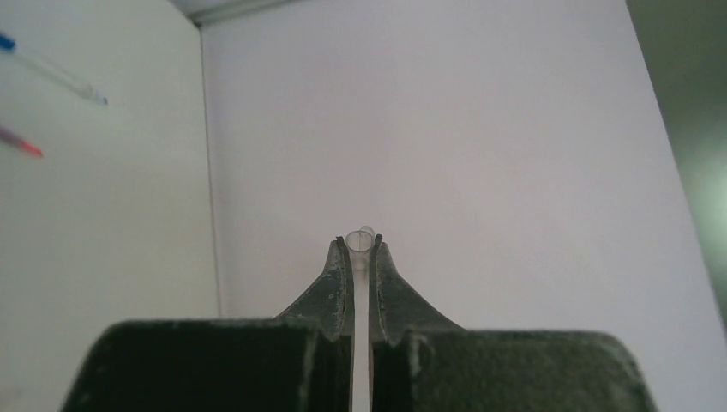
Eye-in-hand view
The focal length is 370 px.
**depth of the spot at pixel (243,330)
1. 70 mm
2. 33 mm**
2. 33 mm

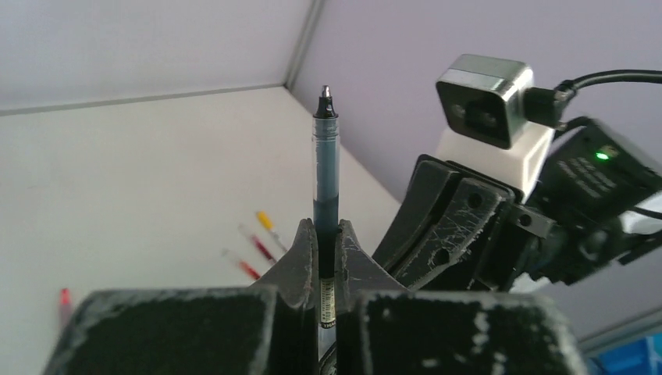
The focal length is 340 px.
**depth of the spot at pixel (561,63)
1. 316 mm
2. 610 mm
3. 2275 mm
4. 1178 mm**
2. 610 mm

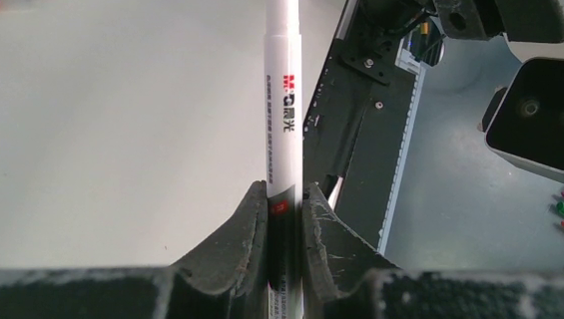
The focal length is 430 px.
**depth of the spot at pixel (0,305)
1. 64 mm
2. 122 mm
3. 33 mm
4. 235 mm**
3. 33 mm

